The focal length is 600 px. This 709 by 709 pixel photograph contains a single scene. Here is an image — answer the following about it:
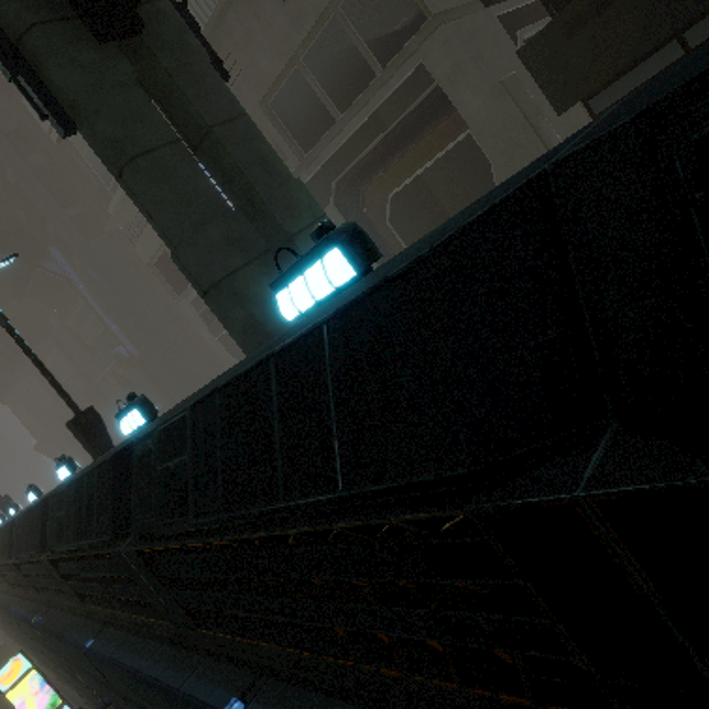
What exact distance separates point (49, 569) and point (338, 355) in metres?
10.8

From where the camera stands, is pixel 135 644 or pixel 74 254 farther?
pixel 74 254

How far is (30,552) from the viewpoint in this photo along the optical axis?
13.0 meters

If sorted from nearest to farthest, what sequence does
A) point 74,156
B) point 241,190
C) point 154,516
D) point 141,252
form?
point 154,516, point 241,190, point 141,252, point 74,156

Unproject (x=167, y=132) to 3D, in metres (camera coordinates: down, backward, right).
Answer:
(-2.81, -7.47, -2.31)

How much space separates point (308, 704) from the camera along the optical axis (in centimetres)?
449

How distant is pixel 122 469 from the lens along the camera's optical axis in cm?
722

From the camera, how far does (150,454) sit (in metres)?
5.95

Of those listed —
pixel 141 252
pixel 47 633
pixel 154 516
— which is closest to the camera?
pixel 154 516

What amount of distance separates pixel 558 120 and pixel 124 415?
1554 cm

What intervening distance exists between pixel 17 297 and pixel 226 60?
2916cm

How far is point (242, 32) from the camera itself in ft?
68.3

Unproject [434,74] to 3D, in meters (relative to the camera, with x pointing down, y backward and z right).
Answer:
(-8.39, -17.08, 2.41)

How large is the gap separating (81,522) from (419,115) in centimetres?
1489

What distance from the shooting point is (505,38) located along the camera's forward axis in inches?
701

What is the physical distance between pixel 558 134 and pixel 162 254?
23.3m

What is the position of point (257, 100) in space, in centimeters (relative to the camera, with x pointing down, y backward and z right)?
(-968, -2223, -358)

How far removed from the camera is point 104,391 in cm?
5243

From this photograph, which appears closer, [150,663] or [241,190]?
[150,663]

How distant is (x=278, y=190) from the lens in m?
8.07

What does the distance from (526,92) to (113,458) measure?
52.2ft

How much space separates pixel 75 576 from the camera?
1111cm

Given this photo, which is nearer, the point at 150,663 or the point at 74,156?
the point at 150,663
